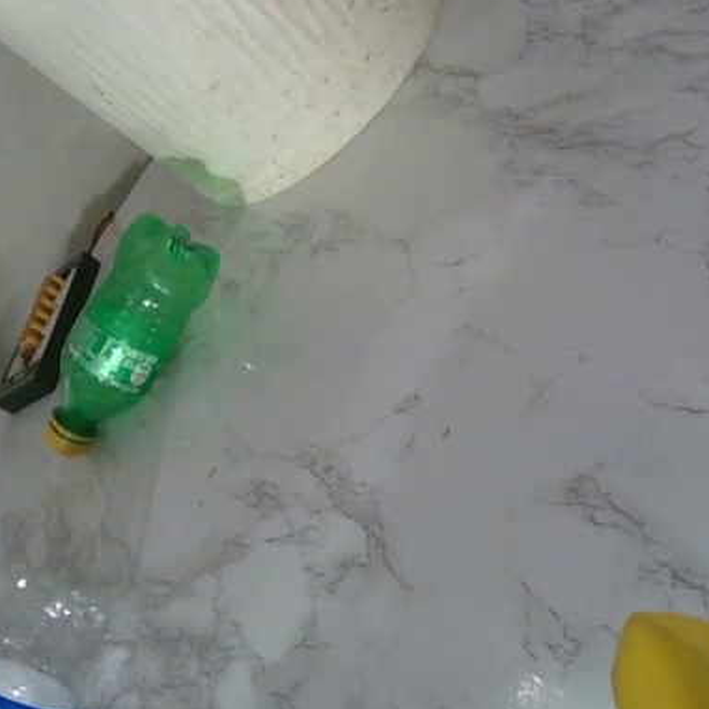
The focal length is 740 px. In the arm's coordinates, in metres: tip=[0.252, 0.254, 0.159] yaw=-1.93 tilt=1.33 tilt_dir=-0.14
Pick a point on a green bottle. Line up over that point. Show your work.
Green bottle: pixel (129, 331)
Spot straight below the gripper: below the image
Offset right in the image ≈ -0.182 m
Offset up in the image ≈ 0.282 m
Image right, in the arm's axes = (cos(yaw), sin(yaw)) = (cos(-1.93), sin(-1.93)) = (-0.352, -0.936)
Image up, in the arm's axes = (-sin(yaw), cos(yaw)) = (0.936, -0.352)
Move = offset right * image right + offset up * image up = -0.182 * (-0.352, -0.936) + 0.282 * (0.936, -0.352) = (0.328, 0.071) m
Goal = tip + move = (0.252, 0.254) + (0.328, 0.071) = (0.580, 0.325) m
Length of the move = sqrt(0.328^2 + 0.071^2) = 0.336 m
Lined up before the move (within 0.02 m)? 0.336 >= 0.02, so no
